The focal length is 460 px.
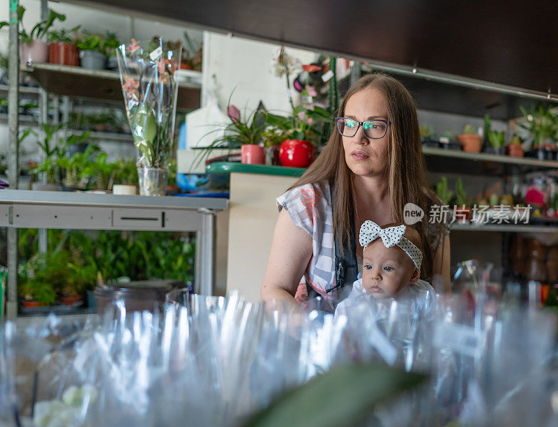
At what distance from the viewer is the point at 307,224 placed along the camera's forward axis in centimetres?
112

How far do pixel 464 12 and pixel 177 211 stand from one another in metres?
1.27

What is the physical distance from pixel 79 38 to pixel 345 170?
114 inches

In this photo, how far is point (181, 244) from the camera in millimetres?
3289

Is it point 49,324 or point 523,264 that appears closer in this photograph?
point 49,324

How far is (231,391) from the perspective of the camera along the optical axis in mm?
270

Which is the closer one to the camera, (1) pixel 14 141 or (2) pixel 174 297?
(2) pixel 174 297

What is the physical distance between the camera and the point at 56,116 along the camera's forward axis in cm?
344

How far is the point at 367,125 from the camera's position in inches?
42.5

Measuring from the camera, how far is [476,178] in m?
3.29

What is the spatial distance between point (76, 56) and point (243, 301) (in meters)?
2.66

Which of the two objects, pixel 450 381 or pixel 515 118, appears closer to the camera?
pixel 450 381

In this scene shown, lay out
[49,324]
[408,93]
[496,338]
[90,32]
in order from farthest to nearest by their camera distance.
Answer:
[90,32] → [408,93] → [49,324] → [496,338]

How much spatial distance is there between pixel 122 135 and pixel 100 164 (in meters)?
2.04

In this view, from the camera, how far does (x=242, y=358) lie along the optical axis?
0.31 m

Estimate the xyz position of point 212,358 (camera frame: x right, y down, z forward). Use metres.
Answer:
(-0.05, 0.10, 0.32)

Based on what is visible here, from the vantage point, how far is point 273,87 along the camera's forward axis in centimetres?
306

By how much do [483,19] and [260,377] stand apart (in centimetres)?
50

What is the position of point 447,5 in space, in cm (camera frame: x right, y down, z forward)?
(19, -24, 52)

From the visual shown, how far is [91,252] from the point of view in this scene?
297 cm

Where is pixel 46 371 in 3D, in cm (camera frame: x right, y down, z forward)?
(-16, 11, 32)

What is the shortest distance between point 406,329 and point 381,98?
84 centimetres

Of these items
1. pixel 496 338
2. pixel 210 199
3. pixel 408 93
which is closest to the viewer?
pixel 496 338
